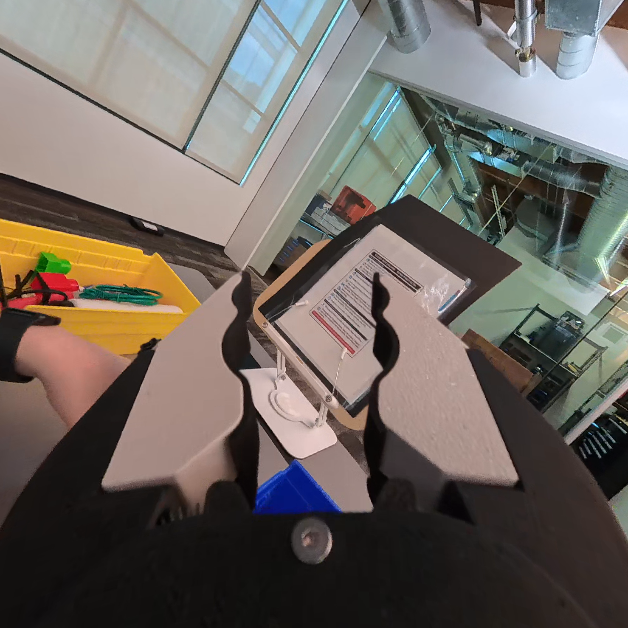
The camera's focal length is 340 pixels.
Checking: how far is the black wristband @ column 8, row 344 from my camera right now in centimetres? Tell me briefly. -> 28cm.
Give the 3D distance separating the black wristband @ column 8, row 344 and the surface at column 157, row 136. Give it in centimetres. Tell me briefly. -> 317cm or so.
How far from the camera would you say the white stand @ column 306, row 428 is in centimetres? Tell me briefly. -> Maybe 71cm.
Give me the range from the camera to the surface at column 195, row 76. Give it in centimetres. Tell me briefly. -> Its depth is about 275cm.
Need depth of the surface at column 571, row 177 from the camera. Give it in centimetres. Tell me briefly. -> The camera is 366cm from the surface at column 571, row 177.
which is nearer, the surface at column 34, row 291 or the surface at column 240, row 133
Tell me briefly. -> The surface at column 34, row 291 is closer.
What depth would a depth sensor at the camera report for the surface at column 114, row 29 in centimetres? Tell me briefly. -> That's 226cm.
